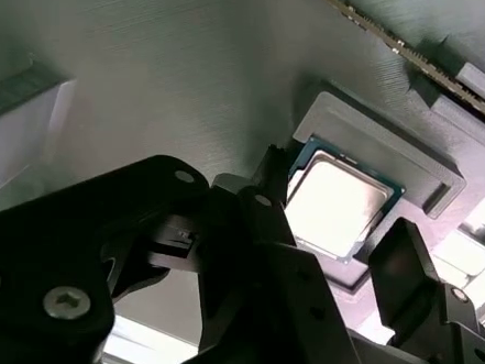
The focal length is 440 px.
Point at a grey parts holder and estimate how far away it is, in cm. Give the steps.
Position in the image: (367, 138)
Edge pixels: (307, 108), (456, 195)
Size in pixels = sqrt((456 - 307)^2 + (195 - 108)^2) = 173 px
Actual size: about 5.8 cm
Depth = focal length * actual size / size in pixels = 440 * 5.8 / 173 = 14.8 cm
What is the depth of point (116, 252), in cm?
9.0
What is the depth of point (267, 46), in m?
0.13
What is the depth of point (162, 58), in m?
0.14
